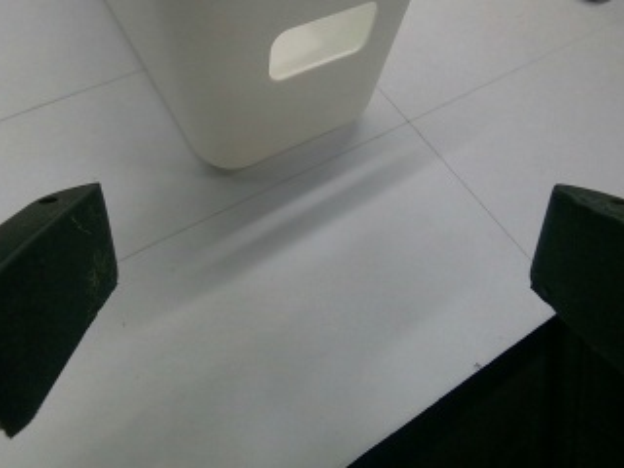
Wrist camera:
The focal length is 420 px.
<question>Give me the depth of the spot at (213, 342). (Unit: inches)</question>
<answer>6.1 in</answer>
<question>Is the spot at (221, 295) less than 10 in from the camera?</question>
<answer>yes</answer>
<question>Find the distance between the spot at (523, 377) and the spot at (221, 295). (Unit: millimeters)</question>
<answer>119 mm</answer>
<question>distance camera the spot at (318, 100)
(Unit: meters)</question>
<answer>0.169 m</answer>
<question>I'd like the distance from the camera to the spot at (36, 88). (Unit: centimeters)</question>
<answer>20.0 cm</answer>
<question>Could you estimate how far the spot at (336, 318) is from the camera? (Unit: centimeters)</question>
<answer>16.5 cm</answer>
